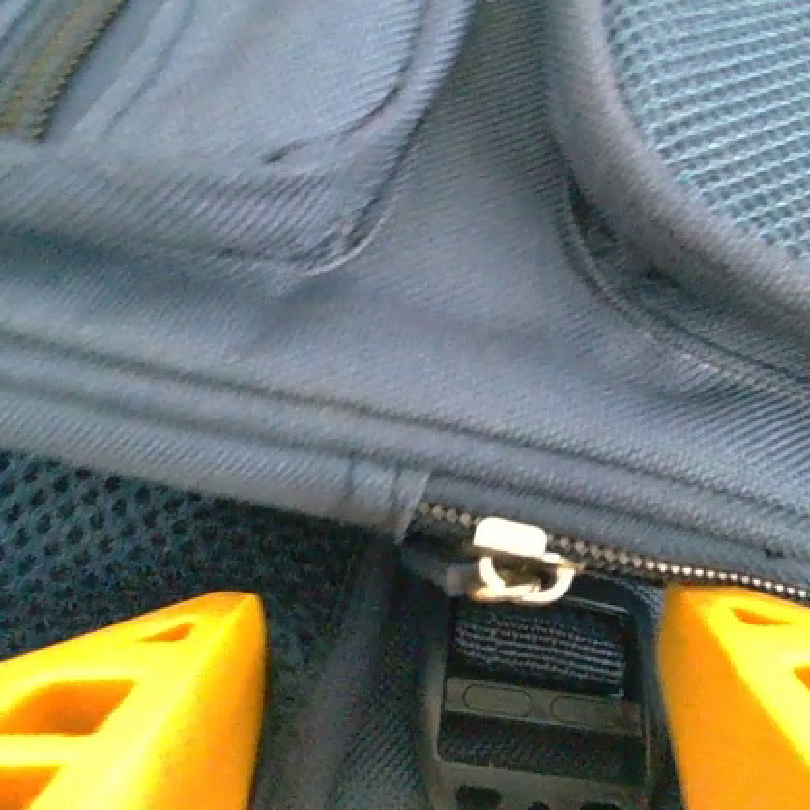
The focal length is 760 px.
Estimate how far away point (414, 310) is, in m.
0.08
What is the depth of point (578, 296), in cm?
8.3
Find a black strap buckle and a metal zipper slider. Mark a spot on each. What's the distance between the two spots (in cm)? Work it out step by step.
Black strap buckle: pixel (540, 698), depth ≈ 8.4 cm
Metal zipper slider: pixel (519, 573), depth ≈ 7.7 cm
Difference across the image ≈ 1.7 cm
Depth difference = 8.4 - 7.7 = 0.7 cm
Straight-line distance = sqrt(difference across the image^2 + depth difference^2) = sqrt(1.7^2 + 0.7^2) = 1.8 cm
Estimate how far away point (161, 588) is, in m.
0.10
